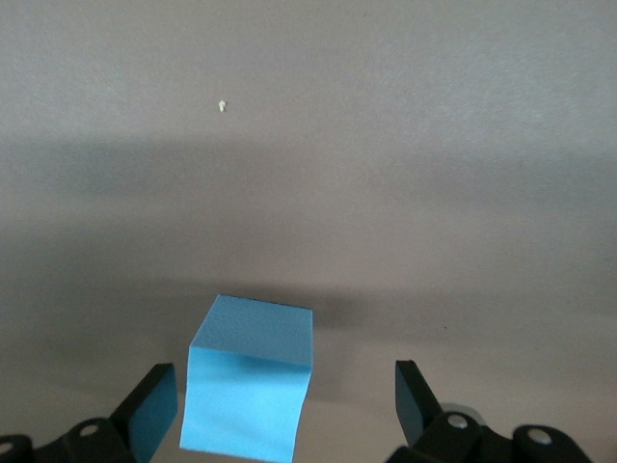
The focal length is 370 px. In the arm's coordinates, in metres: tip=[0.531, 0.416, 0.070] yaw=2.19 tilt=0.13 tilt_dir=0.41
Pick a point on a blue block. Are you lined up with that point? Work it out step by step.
Blue block: at (249, 385)
Going straight down, the gripper lands at: (288, 351)
Offset right in the picture ≈ -0.017 m
Offset up in the picture ≈ -0.012 m
Picture right, in the arm's axes = (cos(yaw), sin(yaw)) = (cos(2.19), sin(2.19)) = (-0.580, 0.814)
Picture up, in the arm's axes = (-sin(yaw), cos(yaw)) = (-0.814, -0.580)
Move = offset right * picture right + offset up * picture up = -0.017 * (-0.580, 0.814) + (-0.012) * (-0.814, -0.580) = (0.020, -0.007) m
Target = tip + move = (0.531, 0.416) + (0.020, -0.007) = (0.551, 0.409) m
Distance to move = sqrt(0.020^2 + (-0.007)^2) = 0.021 m
Lined up (within 0.02 m)? 0.021 >= 0.02, so no
